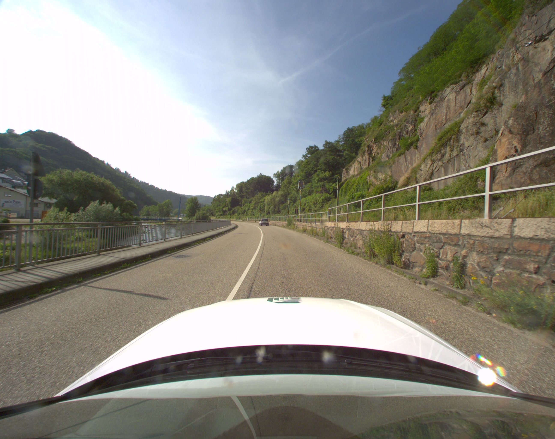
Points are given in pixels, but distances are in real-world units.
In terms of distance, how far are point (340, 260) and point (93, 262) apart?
8211 mm

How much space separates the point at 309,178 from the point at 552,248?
78.5m

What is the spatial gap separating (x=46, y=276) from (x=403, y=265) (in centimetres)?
927

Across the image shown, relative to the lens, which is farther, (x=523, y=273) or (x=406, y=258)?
(x=406, y=258)

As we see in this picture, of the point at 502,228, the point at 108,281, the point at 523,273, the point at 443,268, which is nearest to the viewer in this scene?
the point at 523,273

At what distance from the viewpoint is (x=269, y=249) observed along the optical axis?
10.7 meters

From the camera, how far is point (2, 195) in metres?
65.2

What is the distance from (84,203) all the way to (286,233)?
63.2 metres

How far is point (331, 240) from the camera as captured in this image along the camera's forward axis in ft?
44.6

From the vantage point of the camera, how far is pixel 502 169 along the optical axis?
12612mm

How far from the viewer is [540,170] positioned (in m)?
11.1

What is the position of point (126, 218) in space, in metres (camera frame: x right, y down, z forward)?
(-56.70, 0.04, 75.78)

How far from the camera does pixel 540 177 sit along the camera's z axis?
11053mm

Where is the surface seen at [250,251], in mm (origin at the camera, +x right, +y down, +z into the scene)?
(-1493, 1599, 10016)

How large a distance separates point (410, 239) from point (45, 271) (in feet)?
32.5

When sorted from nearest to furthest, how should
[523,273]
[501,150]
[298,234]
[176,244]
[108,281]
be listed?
[523,273] < [108,281] < [176,244] < [501,150] < [298,234]

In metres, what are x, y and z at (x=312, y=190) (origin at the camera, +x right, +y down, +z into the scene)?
(10.84, -9.30, 71.68)

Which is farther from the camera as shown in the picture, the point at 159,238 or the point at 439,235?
the point at 159,238

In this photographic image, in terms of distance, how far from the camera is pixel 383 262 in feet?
21.3

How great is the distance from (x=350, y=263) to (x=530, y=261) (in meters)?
4.19

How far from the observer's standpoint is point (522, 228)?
3284mm

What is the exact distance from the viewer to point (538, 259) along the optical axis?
9.98ft

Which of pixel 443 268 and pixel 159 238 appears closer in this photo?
pixel 443 268
